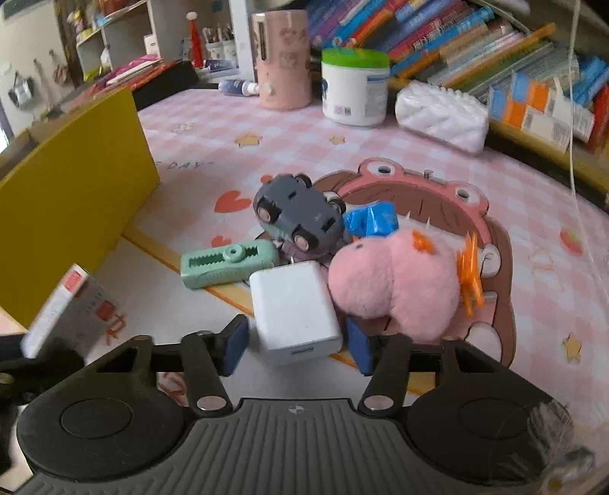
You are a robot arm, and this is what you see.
Q1. depth from camera for the point at (397, 314)
Answer in inches. Return JSON.
A1. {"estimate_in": 5.7}

Q2. So how far away from us is the point at (248, 289) in this picture (inches)? Return JSON.
A2. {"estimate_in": 7.5}

Q3. Camera distance of the point at (244, 270) (inches)? Return JSON.
A3. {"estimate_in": 7.4}

Q4. What's the depth to the point at (420, 147) (inches)? Return JSON.
A4. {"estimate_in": 12.3}

Q5. Which one is more distant from the lens: the point at (262, 320) or the point at (426, 74)? Return JSON.
A5. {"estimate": "point at (426, 74)"}

Q6. i need the depth for the point at (513, 368)
Answer in inches. Return JSON.
A6. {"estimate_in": 5.2}

Q7. what is distance between the point at (420, 147) and the point at (397, 314)
Answer in inches. Return JSON.
A7. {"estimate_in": 10.1}

